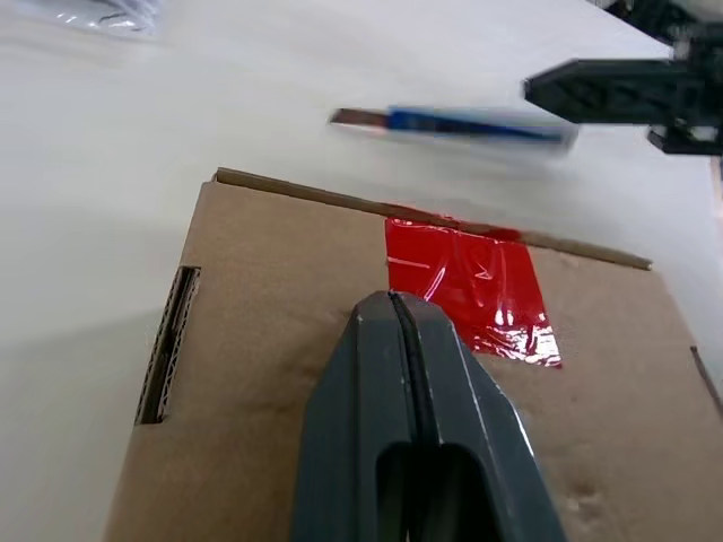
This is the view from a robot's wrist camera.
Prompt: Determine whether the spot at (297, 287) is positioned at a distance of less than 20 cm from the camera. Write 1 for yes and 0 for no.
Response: 1

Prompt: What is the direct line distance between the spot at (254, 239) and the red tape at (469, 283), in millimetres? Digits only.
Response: 56

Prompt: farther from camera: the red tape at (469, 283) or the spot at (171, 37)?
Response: spot at (171, 37)

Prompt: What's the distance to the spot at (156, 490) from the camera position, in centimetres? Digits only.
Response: 7.2

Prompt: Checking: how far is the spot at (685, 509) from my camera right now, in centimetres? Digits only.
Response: 9.3

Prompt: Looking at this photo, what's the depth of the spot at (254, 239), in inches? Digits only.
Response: 4.2

